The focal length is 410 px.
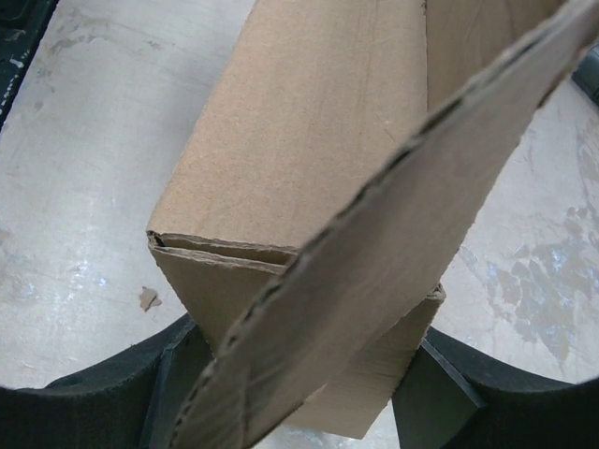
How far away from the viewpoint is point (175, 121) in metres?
0.343

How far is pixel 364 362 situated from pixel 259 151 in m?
0.065

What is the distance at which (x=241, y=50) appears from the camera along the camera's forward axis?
121mm

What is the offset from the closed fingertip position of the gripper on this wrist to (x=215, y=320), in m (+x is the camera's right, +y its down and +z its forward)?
(-0.022, -0.004, -0.046)

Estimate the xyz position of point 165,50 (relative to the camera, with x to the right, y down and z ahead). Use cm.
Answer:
(-12.5, -16.1, 37.9)

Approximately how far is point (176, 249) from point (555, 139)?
1.517ft

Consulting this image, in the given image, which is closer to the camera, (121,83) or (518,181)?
(121,83)

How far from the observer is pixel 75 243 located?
278mm

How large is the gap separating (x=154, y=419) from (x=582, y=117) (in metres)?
0.535

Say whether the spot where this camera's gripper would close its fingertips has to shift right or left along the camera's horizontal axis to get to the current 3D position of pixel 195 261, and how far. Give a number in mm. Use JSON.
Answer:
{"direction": "left", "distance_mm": 22}

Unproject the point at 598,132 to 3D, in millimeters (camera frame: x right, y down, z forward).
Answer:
(335, -103, 445)

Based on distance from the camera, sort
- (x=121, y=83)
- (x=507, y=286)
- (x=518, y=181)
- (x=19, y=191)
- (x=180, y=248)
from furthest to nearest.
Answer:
(x=518, y=181) > (x=121, y=83) > (x=507, y=286) > (x=19, y=191) > (x=180, y=248)

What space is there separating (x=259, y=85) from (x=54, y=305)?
0.732 feet

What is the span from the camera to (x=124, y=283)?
271mm

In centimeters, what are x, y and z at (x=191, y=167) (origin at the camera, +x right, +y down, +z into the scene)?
(-2.5, -1.3, 9.5)

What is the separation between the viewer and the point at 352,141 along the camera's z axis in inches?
3.78

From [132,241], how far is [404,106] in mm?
237

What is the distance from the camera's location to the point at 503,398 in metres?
0.060

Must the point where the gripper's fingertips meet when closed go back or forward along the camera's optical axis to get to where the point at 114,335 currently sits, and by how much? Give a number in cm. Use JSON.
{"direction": "forward", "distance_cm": 10.7}

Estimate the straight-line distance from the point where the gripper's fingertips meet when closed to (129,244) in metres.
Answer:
0.182

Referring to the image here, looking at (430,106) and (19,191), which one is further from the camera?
(19,191)

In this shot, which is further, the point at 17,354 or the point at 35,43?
the point at 35,43

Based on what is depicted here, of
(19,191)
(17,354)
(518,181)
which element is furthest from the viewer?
(518,181)

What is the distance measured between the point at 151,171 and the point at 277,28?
21.9 centimetres

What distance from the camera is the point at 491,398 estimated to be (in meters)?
0.063

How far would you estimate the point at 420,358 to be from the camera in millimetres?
100

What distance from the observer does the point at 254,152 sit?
0.096 meters
